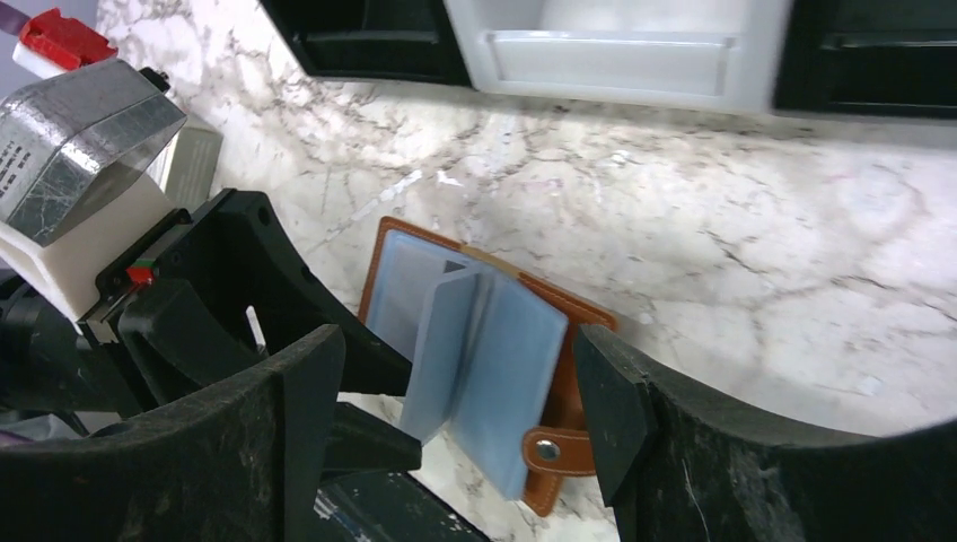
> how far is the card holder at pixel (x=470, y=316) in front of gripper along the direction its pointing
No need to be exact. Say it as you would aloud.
six centimetres
